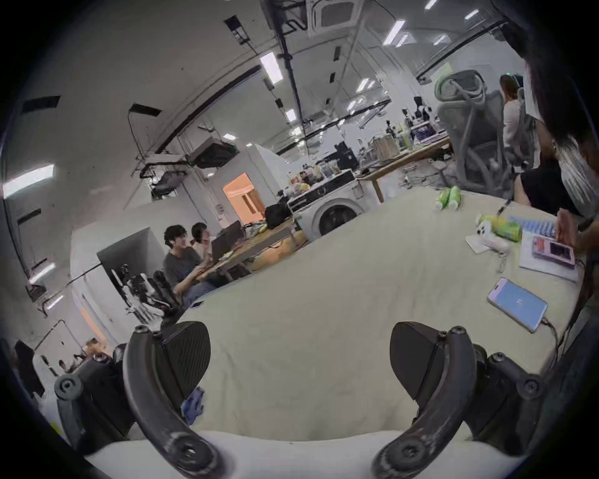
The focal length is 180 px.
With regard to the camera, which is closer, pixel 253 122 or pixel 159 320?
pixel 159 320

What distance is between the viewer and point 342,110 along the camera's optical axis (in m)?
6.713

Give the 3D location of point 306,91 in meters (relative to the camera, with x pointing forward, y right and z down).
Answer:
(6.185, 0.301, -6.714)

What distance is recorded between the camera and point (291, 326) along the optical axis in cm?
52.4

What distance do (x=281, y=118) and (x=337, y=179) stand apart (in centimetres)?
724.2

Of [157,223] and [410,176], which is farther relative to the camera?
[157,223]

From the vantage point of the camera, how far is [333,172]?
1435 millimetres

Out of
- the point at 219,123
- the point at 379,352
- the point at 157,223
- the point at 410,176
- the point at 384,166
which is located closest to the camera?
the point at 379,352

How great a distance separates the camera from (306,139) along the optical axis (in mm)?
7284

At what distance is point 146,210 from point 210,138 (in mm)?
2901

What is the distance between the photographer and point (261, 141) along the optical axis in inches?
273.88

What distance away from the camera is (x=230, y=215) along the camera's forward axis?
643.7cm

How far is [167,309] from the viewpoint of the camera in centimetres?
233.9

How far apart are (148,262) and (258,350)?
5.924 m

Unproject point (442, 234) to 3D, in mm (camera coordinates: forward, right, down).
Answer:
(481, 489, -19)

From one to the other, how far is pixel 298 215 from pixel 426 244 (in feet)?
3.462

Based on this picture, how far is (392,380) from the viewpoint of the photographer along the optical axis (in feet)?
0.743

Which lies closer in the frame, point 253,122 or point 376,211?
point 376,211

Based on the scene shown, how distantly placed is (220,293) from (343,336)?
1073 millimetres

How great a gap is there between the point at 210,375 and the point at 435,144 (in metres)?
2.054

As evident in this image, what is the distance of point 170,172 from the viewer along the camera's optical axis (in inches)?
174.80

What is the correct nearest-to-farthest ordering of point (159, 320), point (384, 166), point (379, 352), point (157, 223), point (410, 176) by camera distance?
point (379, 352)
point (384, 166)
point (159, 320)
point (410, 176)
point (157, 223)

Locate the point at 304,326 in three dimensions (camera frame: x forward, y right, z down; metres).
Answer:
(0.495, 0.014, 0.263)
